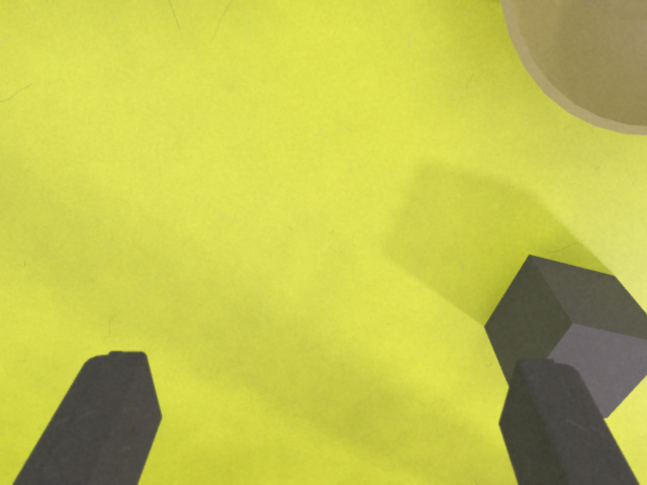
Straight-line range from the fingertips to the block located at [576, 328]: 124 mm.
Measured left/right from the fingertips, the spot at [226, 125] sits 41 mm to the left.
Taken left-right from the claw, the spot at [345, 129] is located 4 mm to the right.
